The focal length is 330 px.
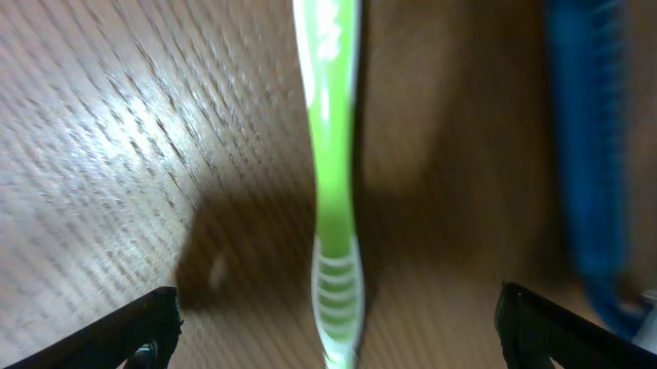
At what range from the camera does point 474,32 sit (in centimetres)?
8.2

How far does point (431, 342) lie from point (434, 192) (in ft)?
0.181

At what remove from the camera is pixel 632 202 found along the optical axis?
0.101 meters

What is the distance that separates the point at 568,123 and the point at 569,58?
16mm

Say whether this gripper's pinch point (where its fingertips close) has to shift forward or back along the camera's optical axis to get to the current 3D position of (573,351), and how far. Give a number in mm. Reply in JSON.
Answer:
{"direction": "back", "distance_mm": 33}

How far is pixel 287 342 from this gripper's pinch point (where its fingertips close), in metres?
0.025

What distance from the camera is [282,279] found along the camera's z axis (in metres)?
0.100

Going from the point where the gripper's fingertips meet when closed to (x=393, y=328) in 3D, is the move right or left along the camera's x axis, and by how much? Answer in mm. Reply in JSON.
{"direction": "right", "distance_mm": 22}

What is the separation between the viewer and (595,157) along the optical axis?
91 millimetres

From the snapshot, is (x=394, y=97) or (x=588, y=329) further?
(x=394, y=97)

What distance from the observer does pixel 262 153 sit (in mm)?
88

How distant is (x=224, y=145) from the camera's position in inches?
3.42

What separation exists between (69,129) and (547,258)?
0.141 m

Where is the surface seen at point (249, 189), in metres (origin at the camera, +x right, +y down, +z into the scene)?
(-0.022, 0.001, 0.091)

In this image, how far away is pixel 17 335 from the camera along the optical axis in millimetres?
101

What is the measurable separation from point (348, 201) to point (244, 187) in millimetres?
28

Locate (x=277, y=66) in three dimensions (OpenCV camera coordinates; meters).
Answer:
(-0.013, -0.029, 0.082)

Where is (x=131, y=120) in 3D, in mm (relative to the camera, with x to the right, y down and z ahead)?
(-50, -16, 83)

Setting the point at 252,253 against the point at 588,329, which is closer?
the point at 588,329

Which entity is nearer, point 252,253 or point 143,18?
point 143,18

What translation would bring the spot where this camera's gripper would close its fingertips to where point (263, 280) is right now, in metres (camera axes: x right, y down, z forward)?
(-0.019, -0.005, 0.004)

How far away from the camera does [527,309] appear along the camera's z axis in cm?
7.6

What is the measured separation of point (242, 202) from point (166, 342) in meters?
0.043

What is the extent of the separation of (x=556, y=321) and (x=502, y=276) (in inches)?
1.50

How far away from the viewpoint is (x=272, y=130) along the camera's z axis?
8.7cm
